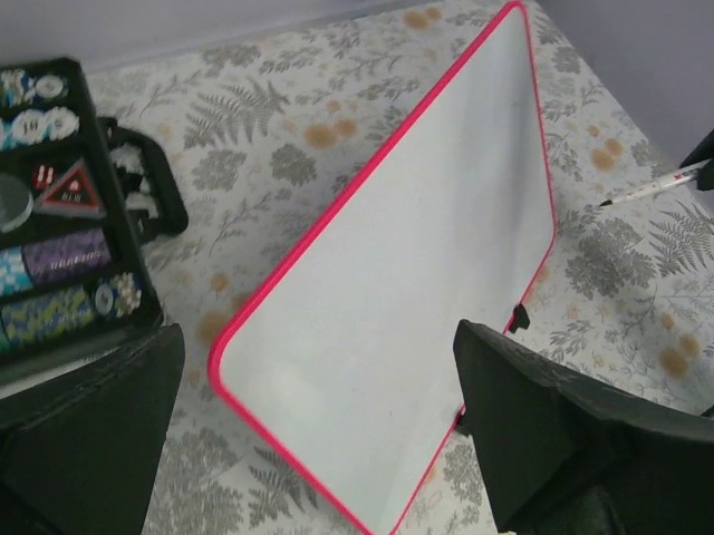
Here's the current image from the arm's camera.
How far is the point at (x=210, y=505) from me, looking through this camera? (Unit: cm)
roughly 42.7 centimetres
What's the camera's distance to the point at (x=69, y=214)? (Unit: cm)
roughly 45.2 centimetres
Which has more distance from the camera: the point at (x=391, y=155) or the point at (x=666, y=119)?
the point at (x=666, y=119)
Need to know the nearer one: the point at (x=289, y=468) or the point at (x=359, y=227).
the point at (x=359, y=227)
What distance separates the point at (x=281, y=74) from the camera? (Unit: cm)
roughly 65.1 centimetres
